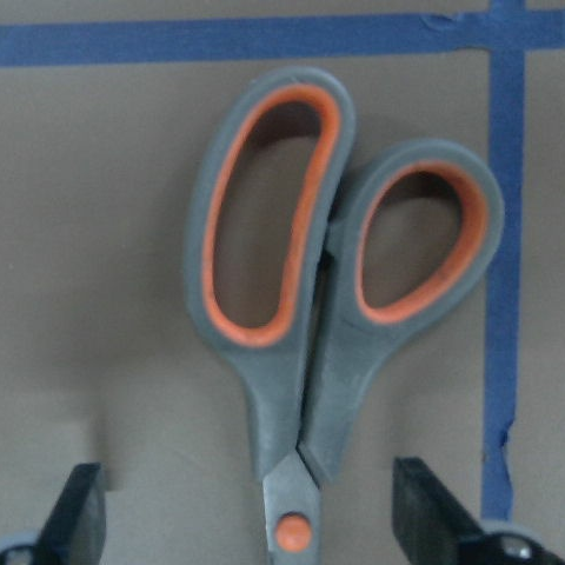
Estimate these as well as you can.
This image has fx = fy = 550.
1. For the gripper to line up with the scissors, what vertical move in the tool frame is needed (cm)?
Up by 3.6cm
2. what's the in-plane offset to the handle near (x=268, y=353) from the tool tip's line
In cm, please.
Right by 0.5cm / up by 4.2cm
3. lateral offset of the scissors from the gripper fingers (cm)?
Right by 1.5cm
